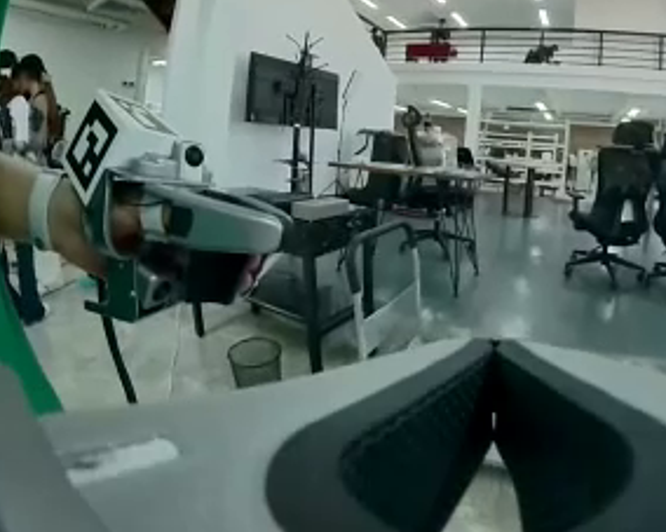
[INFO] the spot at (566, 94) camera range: 4.9 metres
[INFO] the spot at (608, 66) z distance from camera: 4.0 metres
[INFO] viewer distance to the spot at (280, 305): 2.0 metres
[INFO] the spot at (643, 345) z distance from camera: 1.3 metres
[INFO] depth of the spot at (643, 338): 1.4 metres
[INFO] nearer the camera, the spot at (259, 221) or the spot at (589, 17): The spot at (259, 221)
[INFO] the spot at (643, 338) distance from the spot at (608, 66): 5.4 metres
